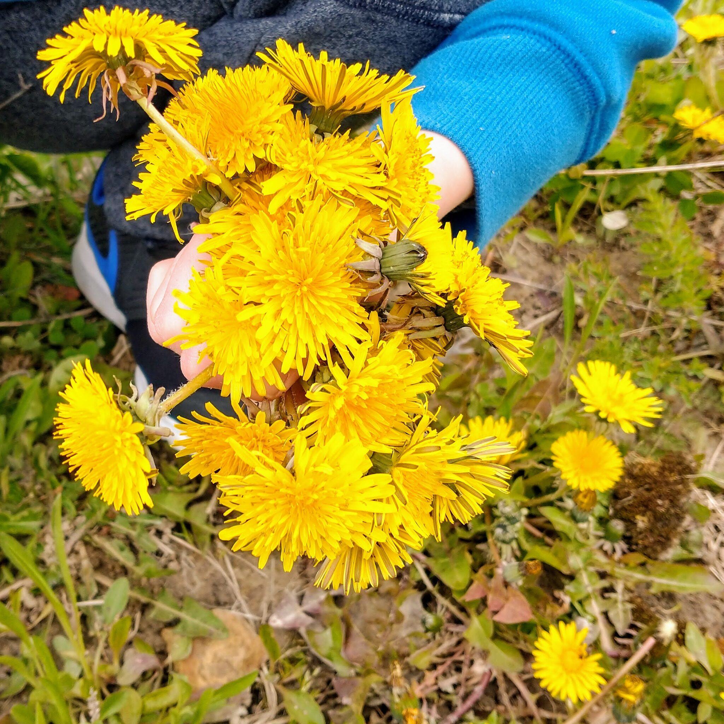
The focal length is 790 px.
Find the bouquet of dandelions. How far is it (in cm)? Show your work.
Location: (295, 303)
Endpoints: (182, 24), (386, 576)
Size in the image = √((386 − 182)² + (576 − 24)²) = 588 px
Actual size ≈ 13.0 cm
Depth = focal length × actual size ÷ size in the image = 790 × 13.0 ÷ 588 = 17.5 cm
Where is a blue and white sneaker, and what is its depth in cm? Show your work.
Location: (126, 299)
Endpoints: (93, 182), (189, 416)
Size in the image = √((189 − 93)² + (416 − 182)²) = 253 px
Actual size ≈ 11.5 cm
Depth = focal length × actual size ÷ size in the image = 790 × 11.5 ÷ 253 = 35.9 cm
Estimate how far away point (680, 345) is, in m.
0.390
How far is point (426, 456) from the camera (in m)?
0.180
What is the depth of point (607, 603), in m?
0.315
